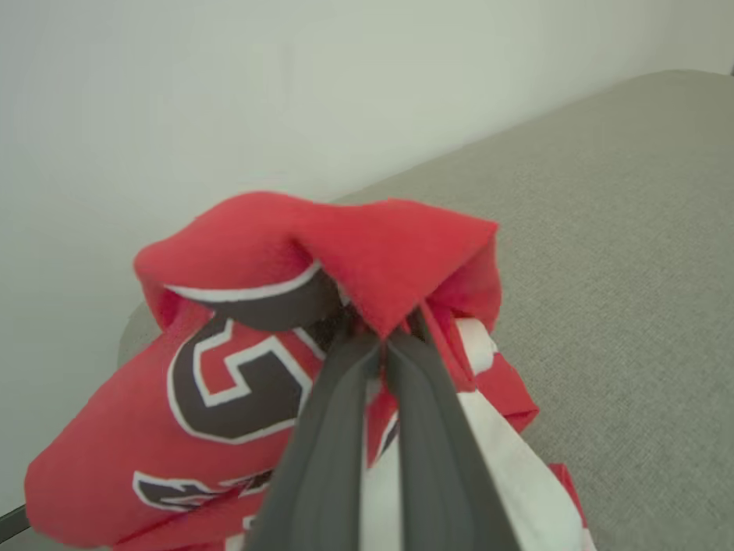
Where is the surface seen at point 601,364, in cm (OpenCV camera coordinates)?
(14.3, 5.4, 23.7)

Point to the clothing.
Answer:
[230,384]

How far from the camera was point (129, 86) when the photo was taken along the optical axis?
0.312 m

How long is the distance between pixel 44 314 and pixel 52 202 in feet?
0.445

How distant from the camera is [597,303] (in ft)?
0.885

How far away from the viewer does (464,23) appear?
0.452 meters

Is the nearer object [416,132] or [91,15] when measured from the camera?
[91,15]

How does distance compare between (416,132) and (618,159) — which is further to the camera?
(416,132)

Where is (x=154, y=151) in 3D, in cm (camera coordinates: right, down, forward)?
(-19.7, -11.6, 35.5)

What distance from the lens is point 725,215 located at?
0.330 meters

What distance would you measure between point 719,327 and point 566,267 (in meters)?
0.100

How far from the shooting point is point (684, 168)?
38.6 cm

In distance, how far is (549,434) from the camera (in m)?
0.209

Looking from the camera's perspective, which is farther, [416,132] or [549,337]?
[416,132]

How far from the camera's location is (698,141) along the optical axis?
0.425 metres

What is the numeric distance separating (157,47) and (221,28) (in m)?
0.055

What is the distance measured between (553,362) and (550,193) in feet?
0.639

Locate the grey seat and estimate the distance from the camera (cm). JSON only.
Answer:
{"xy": [682, 268], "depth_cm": 28.8}

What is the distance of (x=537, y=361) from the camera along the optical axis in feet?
0.790
